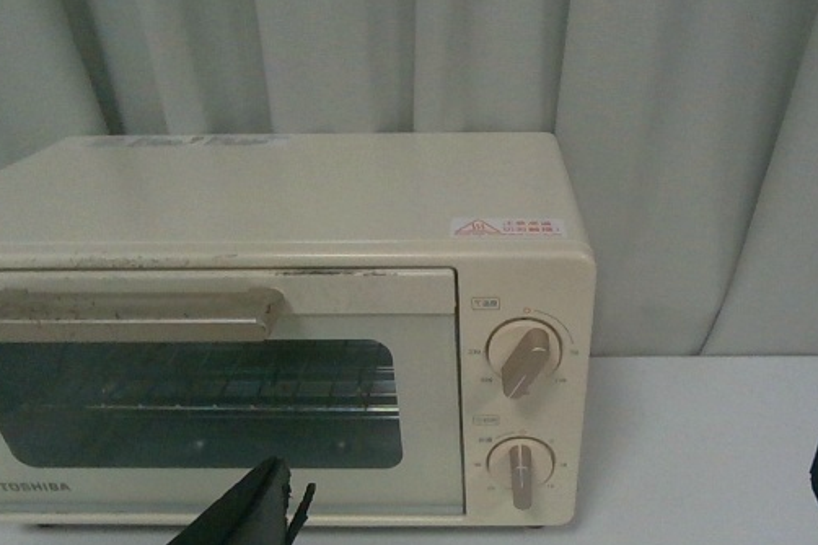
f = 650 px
From the tips of the fingers, how far forward along the approach axis is the handle at (x=123, y=310) in mm?
170

how far is the handle at (x=123, y=310) off the gripper centerline, left or right in mm?
left: 162

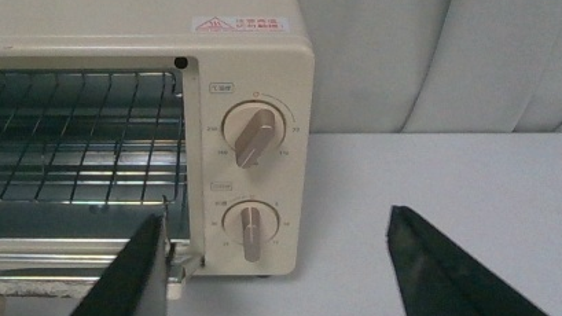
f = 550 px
From the tips of the fingers, how far forward along the approach axis is the knobs at (x=250, y=135) in mm?
181

